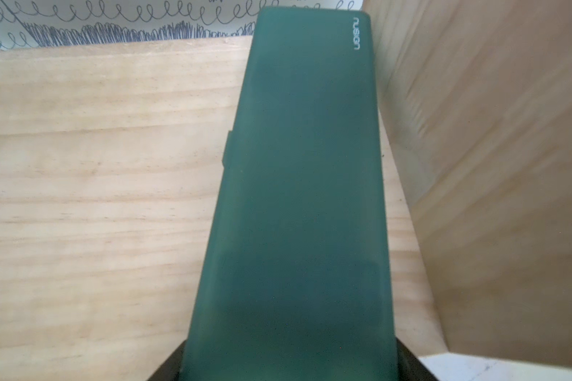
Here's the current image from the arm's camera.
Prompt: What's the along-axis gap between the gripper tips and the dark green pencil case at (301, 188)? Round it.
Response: Estimated 1 in.

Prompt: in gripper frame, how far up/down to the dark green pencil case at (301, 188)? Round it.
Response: You'd move 2 in up.

